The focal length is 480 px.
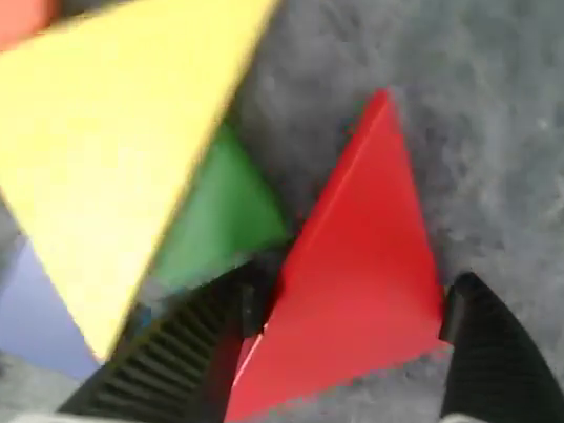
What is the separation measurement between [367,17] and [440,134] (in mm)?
32

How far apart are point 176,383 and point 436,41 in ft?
0.280

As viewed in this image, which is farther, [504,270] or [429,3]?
[504,270]

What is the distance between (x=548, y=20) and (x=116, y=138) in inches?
3.66

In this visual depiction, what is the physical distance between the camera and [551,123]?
108 millimetres

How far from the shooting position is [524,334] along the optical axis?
0.323ft

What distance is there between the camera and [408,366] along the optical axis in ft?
0.465

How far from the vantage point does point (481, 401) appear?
0.272 ft

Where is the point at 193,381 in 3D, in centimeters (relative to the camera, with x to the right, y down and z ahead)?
(-1.6, 3.1, 8.8)

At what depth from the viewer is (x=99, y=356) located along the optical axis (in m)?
0.126

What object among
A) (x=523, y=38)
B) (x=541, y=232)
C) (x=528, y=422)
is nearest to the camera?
(x=528, y=422)

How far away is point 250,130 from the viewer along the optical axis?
11.1 cm

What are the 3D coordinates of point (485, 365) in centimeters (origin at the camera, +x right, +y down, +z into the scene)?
(3.8, 2.9, 9.1)

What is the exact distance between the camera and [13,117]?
3.85 inches

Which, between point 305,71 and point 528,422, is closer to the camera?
point 528,422

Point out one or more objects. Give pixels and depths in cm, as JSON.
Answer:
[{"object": "red triangle", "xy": [359, 223], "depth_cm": 10.9}]

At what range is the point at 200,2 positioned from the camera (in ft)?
0.294

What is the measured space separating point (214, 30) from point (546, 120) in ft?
0.248
